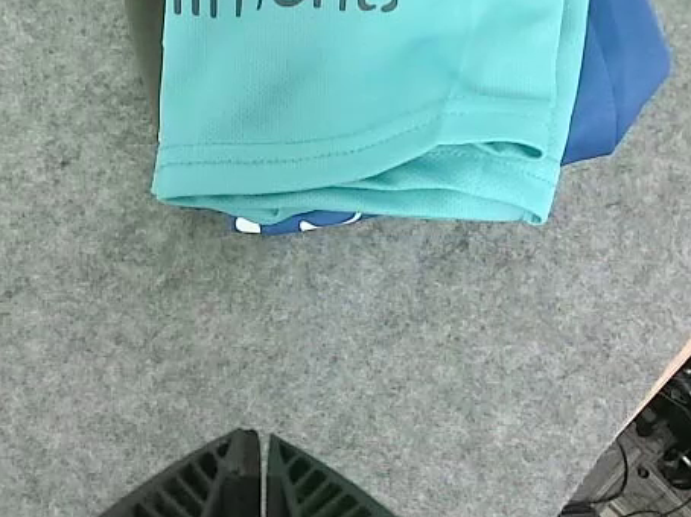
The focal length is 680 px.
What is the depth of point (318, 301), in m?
0.280
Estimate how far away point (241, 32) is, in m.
0.226
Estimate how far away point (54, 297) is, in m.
0.268
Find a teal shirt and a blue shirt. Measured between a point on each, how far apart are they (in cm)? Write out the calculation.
Teal shirt: pixel (369, 111), depth: about 21.9 cm
Blue shirt: pixel (620, 52), depth: about 21.7 cm
Gap in the image plane: about 8.1 cm
Depth gap = 21.9 - 21.7 = 0.2 cm
Total distance = sqrt(gap in the image plane^2 + depth gap^2) = sqrt(8.1^2 + 0.2^2) = 8.1 cm
